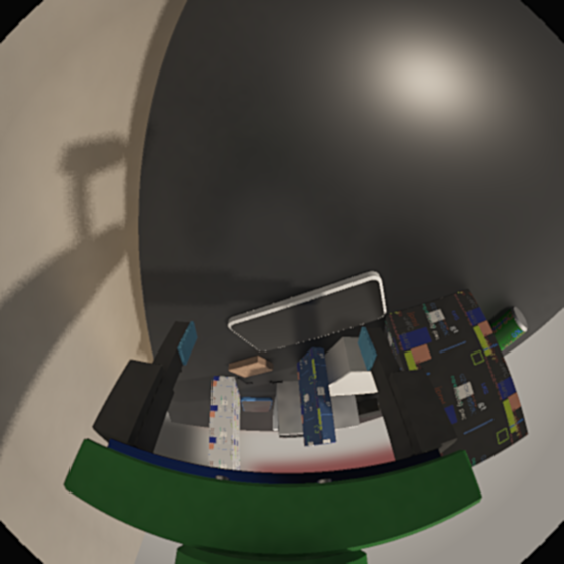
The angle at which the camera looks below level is 42 deg.
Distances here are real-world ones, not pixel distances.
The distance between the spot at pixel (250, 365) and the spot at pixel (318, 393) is 9.3 cm.
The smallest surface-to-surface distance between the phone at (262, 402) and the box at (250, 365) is 16.7 cm.
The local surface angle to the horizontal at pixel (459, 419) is 90 deg.
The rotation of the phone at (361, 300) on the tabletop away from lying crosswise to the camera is 25 deg.
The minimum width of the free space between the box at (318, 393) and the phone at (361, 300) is 3.2 cm.
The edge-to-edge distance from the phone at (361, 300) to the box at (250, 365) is 2.7 cm.
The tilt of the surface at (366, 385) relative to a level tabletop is 90 deg.
